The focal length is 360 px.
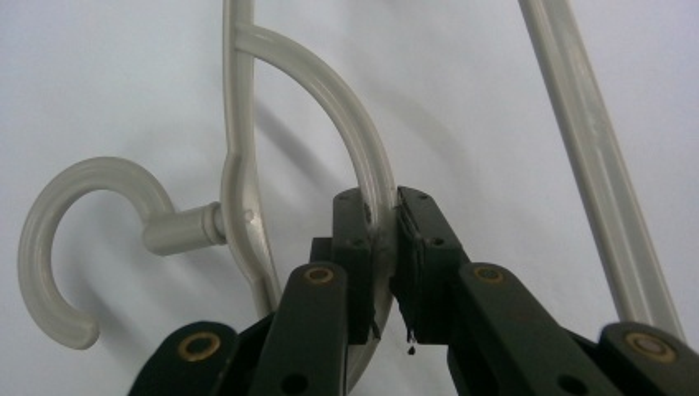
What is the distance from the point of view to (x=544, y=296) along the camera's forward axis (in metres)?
0.155

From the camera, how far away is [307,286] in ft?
0.219

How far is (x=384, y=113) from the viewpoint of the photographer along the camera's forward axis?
6.64 inches

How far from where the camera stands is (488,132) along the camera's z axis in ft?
0.546

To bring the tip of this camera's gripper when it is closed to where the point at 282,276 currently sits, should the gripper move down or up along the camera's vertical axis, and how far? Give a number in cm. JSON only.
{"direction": "down", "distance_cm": 2.8}

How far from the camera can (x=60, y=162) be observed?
6.59 inches

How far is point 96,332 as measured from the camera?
0.346 ft

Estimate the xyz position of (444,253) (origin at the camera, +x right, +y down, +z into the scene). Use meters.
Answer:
(0.020, 0.012, 0.074)

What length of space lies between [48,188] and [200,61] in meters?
0.094

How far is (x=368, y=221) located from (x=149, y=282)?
0.119m

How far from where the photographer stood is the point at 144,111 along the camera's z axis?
0.170 metres

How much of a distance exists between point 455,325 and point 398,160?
102mm

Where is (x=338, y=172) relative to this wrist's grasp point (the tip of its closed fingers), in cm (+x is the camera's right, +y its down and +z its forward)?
(-1.3, -1.8, 5.3)

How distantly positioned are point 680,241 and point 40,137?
0.298 m

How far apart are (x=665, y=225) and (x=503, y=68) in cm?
10.1

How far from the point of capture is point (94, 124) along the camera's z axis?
0.170 metres

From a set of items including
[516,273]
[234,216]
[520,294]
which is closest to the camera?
[520,294]

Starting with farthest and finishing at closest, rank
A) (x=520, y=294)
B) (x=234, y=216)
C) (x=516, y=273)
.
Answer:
(x=516, y=273) → (x=234, y=216) → (x=520, y=294)

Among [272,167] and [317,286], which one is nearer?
[317,286]

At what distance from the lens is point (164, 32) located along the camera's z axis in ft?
0.578

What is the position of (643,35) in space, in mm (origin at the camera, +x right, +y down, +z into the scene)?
(143, -78, 172)

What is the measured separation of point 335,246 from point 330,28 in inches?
5.37

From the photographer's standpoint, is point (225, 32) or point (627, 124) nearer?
point (225, 32)

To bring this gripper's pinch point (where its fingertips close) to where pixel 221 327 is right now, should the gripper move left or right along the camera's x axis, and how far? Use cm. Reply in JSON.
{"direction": "left", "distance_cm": 3.0}

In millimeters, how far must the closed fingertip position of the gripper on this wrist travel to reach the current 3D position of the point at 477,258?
69

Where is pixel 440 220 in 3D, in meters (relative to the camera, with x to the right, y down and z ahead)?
(0.022, 0.005, 0.085)
